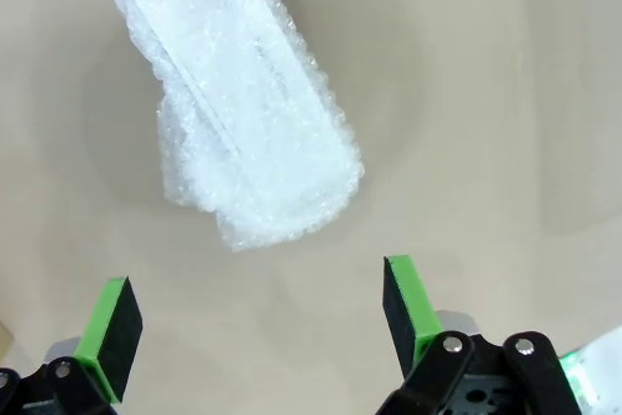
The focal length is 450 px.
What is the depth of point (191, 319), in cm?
35.8
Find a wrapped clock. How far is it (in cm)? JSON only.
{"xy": [242, 138], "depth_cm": 19.6}
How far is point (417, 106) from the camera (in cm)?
27.7
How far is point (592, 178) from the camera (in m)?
0.294
